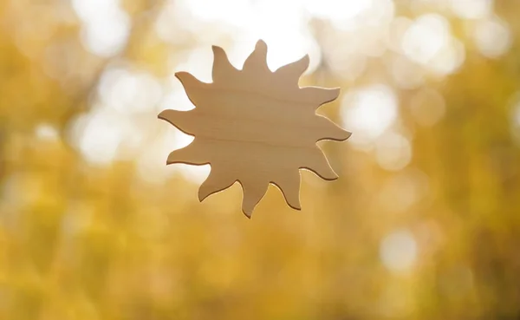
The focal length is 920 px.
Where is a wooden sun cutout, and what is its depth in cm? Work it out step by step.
Location: (254, 127)
Opposite edges: (162, 112), (347, 138)
Apparent span = sqrt((347 - 162)^2 + (138 - 112)^2) = 187 px
Real span: about 9.6 cm
Depth = focal length * real span / apparent span = 920 * 9.6 / 187 = 47.2 cm
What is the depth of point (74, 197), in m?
0.62
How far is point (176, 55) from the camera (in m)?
0.66
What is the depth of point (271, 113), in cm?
47.7
